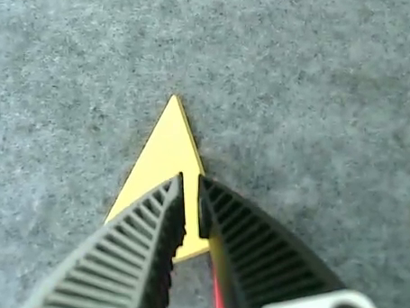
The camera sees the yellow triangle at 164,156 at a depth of 178 millimeters.
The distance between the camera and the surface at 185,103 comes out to 188 millimeters.
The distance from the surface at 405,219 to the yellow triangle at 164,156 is 107 millimeters.
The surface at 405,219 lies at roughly 171 millimeters from the camera.
